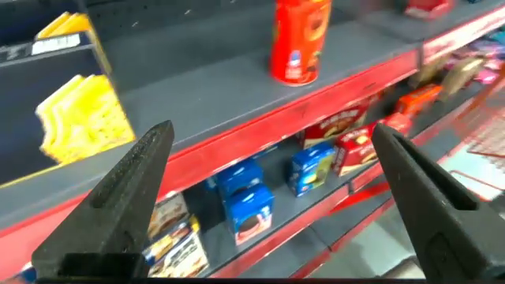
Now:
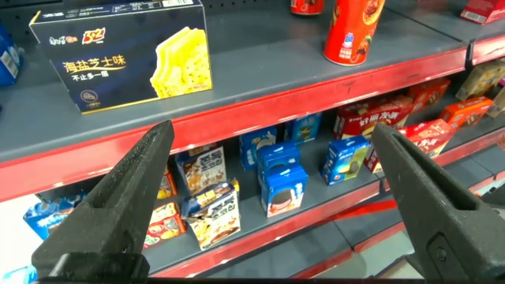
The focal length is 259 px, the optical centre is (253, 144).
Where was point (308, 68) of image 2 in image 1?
[253, 94]
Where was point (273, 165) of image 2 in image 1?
[235, 189]
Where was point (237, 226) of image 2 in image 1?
[204, 263]
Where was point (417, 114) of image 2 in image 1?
[374, 108]
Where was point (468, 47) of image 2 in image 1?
[418, 48]
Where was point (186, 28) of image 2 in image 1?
[77, 76]
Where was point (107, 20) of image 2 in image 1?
out of view
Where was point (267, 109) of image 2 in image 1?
[208, 156]
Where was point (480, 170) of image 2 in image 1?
[436, 150]
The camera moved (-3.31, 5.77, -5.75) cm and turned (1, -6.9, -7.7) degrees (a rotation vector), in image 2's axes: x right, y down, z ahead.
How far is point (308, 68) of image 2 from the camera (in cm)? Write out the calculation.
Same point in image 1: (253, 94)
Lens distortion: small
With the camera's turn undone = (253, 94) rotated by (-1, 6.9, 7.7) degrees = (291, 101)
Disparity in y = 101 − 68 = 33 px
Pixels from centre = 101 − 144 = -43 px
Depth = (focal length × move down − pixels from centre × move ahead) / disparity = (259 × 5.77 − (-43) × (-5.75)) / 33 = (1494.43 − 247.25) / 33 = 1247.18 / 33 = 37.8 cm
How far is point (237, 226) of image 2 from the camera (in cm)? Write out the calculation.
Same point in image 1: (204, 263)
Lens distortion: small
With the camera's turn undone = (204, 263) rotated by (-1, 6.9, 7.7) degrees = (220, 261)
Disparity in y = 261 − 226 = 35 px
Pixels from centre = 261 − 144 = 117 px
Depth = (focal length × move down − pixels from centre × move ahead) / disparity = (259 × 5.77 − 117 × (-5.75)) / 35 = (1494.43 − (-672.75)) / 35 = 2167.18 / 35 = 61.9 cm
